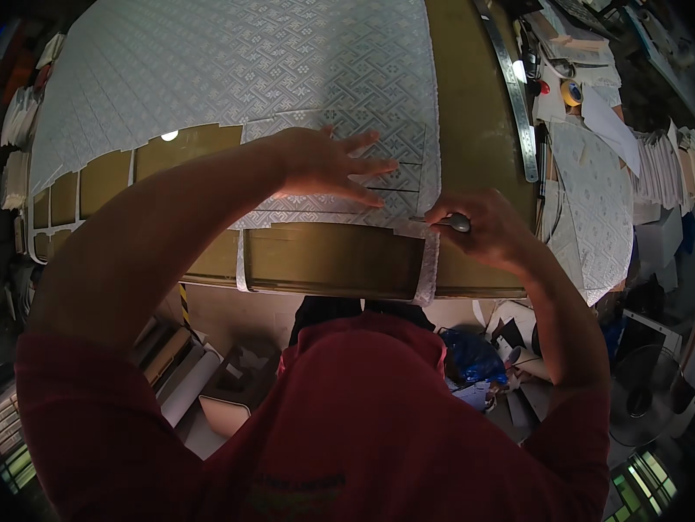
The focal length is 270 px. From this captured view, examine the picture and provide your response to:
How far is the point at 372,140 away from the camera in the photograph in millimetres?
338

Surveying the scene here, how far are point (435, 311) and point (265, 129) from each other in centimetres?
123.0

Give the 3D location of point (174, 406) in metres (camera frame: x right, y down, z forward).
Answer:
(-0.905, 0.773, 1.027)

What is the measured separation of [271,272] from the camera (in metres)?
0.403

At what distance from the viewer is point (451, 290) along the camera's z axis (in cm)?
38.4

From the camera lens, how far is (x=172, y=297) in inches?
57.11

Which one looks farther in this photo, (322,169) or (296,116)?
(296,116)

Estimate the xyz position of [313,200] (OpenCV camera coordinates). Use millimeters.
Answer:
(-48, -87, 372)

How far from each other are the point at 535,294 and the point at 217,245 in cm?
45.2

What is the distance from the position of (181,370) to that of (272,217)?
4.724 feet

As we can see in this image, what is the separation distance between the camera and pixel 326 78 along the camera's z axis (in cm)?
33.6

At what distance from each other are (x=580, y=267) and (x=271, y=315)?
1429mm

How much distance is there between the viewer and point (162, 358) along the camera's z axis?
1206 mm

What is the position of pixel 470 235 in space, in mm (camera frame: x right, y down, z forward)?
(129, -26, 260)

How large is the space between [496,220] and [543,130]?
295mm

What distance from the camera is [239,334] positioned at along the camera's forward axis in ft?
4.866

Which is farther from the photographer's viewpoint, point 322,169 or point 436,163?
point 436,163

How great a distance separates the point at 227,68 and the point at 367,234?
0.381m

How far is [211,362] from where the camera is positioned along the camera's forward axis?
140.1 centimetres

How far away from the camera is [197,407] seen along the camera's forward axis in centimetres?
113.3
